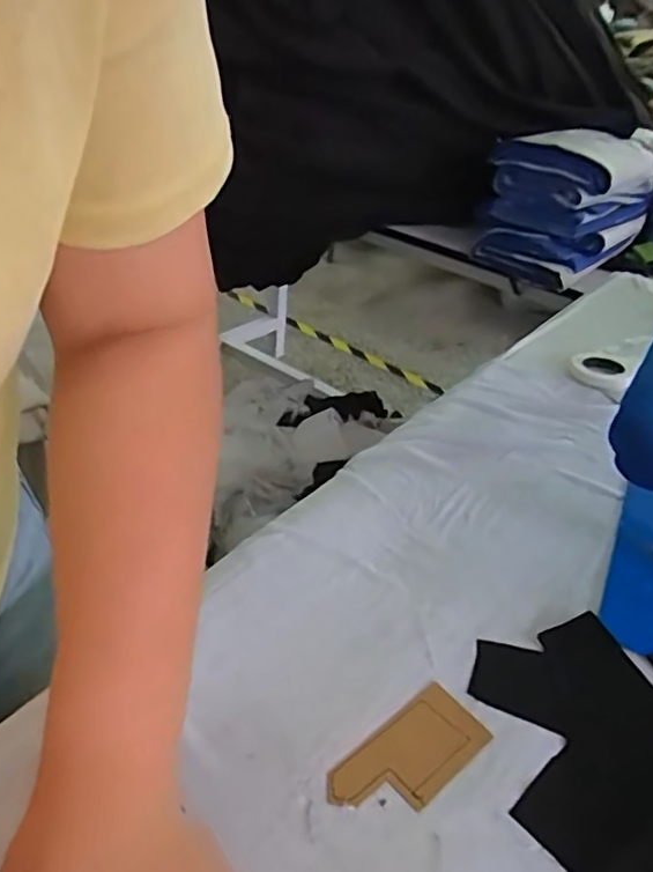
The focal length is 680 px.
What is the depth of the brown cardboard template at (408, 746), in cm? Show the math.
Edge pixels: (331, 803), (451, 695)
Physical size: about 8.0 cm
Size in pixels = sqrt((451 - 331)^2 + (803 - 695)^2) = 161 px
Depth = focal length * physical size / size in pixels = 680 * 8.0 / 161 = 33.8 cm
